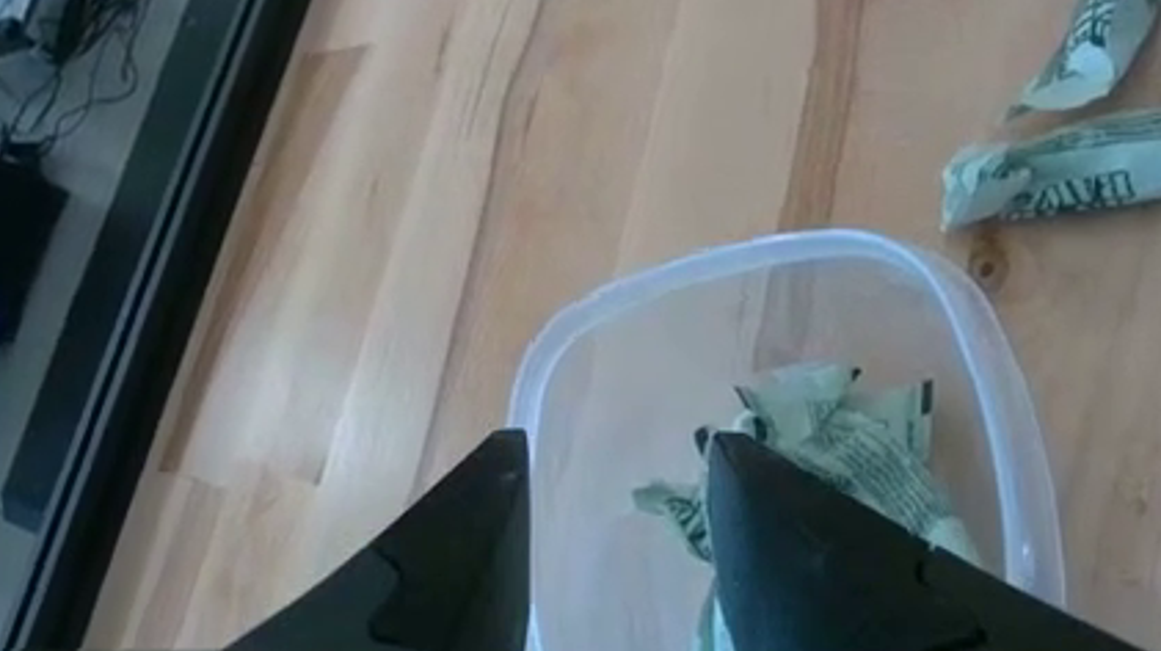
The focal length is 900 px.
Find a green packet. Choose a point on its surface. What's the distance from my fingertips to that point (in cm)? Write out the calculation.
Where the fingertips would meet: pixel (623, 471), depth ≈ 11.0 cm
Green packet: pixel (1123, 158), depth ≈ 16.7 cm
Ahead = object depth − fingertip depth = 16.7 − 11.0 = 5.7 cm
Right of the fingertips ≈ 10.0 cm
Down from the fingertips ≈ -4.8 cm
Distance = √(ahead² + right² + down²) = √(5.7² + 10.0² + (-4.8)²) = 12.5 cm
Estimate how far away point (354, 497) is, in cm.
26.7
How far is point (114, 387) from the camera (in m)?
0.335
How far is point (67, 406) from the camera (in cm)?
205.2
